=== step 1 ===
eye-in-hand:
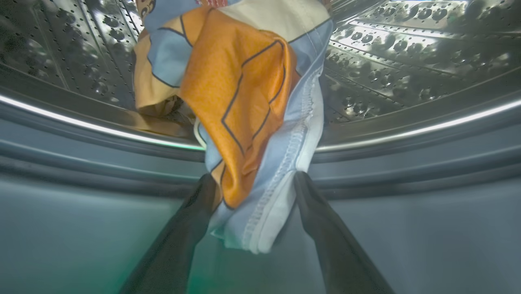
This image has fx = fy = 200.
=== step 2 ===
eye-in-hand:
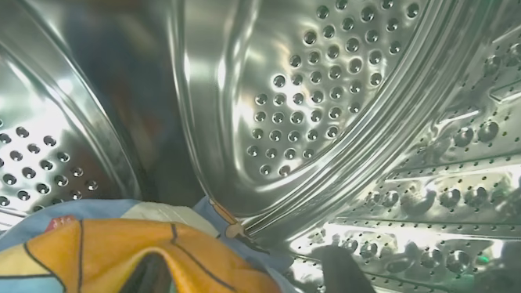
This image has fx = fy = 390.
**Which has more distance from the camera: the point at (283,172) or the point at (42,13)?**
point at (283,172)

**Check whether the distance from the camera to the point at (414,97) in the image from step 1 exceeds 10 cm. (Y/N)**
Y.

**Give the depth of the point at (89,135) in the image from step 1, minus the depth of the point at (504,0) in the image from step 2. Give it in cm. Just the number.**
-15.9

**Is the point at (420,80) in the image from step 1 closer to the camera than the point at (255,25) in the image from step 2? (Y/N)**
Y.

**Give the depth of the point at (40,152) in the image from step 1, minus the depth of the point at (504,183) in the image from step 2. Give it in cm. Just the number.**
-13.3

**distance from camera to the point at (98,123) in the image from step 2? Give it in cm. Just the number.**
28.7

